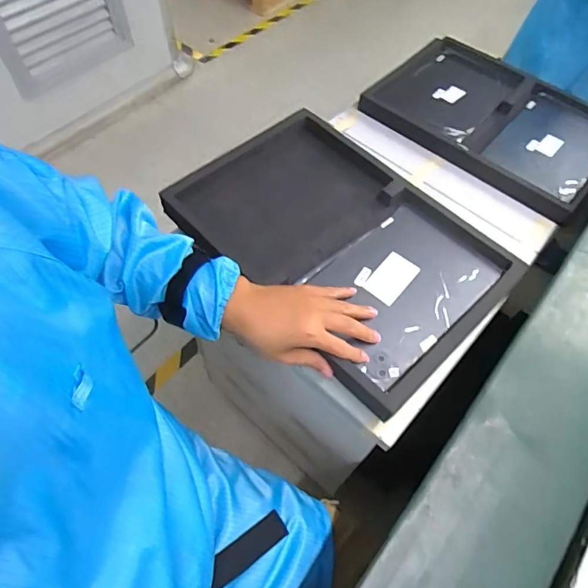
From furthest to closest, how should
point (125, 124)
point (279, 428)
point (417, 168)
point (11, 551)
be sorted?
point (125, 124), point (279, 428), point (417, 168), point (11, 551)

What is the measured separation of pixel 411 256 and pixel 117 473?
43.9cm

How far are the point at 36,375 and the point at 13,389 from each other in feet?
0.059

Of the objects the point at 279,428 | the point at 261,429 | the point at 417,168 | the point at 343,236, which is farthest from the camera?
the point at 261,429

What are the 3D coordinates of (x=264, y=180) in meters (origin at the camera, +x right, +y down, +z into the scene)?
(-0.044, -0.172, 0.682)

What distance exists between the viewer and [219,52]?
1.791 m

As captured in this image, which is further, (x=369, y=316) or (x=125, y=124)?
(x=125, y=124)

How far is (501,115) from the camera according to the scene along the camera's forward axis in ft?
2.733

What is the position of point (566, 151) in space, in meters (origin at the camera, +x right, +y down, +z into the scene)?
(0.480, -0.251, 0.785)

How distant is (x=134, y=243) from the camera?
1.510ft

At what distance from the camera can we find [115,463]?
0.335m

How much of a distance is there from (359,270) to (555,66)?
2.817 feet

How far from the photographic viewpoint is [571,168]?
75.7 centimetres

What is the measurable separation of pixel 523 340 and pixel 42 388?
1.483ft

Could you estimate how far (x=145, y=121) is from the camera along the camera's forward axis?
1588mm

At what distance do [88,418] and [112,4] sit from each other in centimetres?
149.2

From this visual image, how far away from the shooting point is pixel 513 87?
2.833 feet

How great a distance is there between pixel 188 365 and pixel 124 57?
1.065 metres

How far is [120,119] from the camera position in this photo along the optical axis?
155.8 centimetres

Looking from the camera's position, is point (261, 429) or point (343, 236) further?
point (261, 429)

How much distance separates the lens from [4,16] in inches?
45.90

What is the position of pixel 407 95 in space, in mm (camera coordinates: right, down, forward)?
(216, -376, 850)

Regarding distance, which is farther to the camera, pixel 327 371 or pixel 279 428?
pixel 279 428
